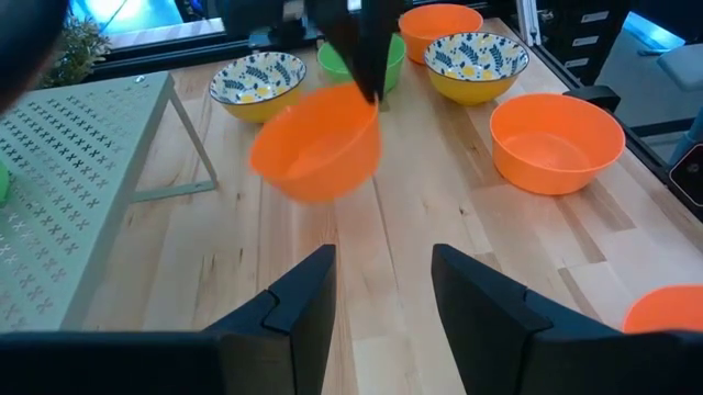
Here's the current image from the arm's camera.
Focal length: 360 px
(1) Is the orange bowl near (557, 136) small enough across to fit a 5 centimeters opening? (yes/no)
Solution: No.
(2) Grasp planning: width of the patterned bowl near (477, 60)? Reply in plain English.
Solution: Edge to edge, the patterned bowl near (477, 60) spans 11.8 centimeters.
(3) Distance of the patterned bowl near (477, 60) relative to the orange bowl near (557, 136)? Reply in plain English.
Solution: The distance separating the orange bowl near (557, 136) and the patterned bowl near (477, 60) is roughly 15.1 centimeters.
